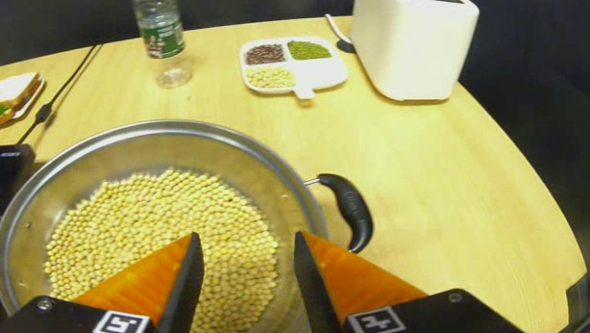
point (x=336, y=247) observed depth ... 0.14 m.
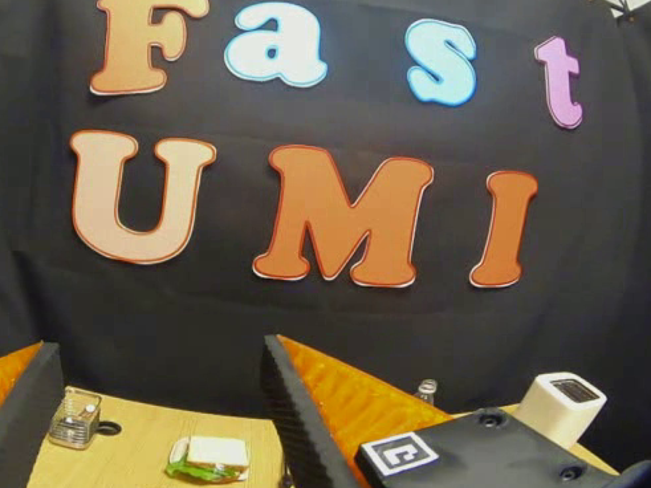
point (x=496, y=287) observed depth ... 0.93 m.
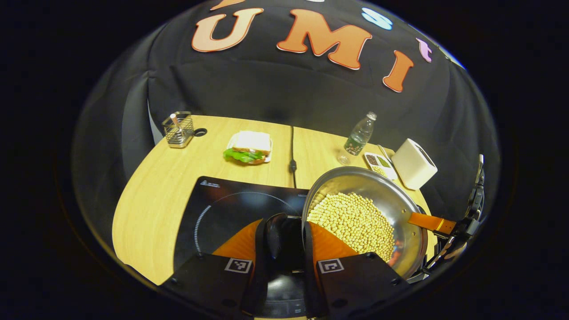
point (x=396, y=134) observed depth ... 0.59 m.
